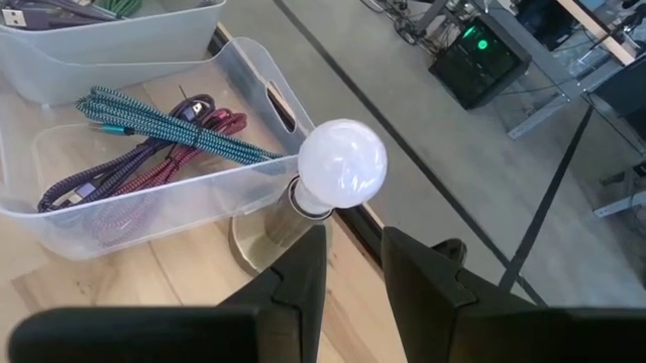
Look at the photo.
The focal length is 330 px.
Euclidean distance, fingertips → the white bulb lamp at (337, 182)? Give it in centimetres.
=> 9.5 centimetres away.
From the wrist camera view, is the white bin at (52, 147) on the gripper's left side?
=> Yes.
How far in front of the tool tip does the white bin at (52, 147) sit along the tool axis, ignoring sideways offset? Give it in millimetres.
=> The white bin at (52, 147) is 156 millimetres ahead.
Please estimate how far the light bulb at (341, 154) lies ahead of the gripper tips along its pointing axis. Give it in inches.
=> Around 3.9 inches forward.
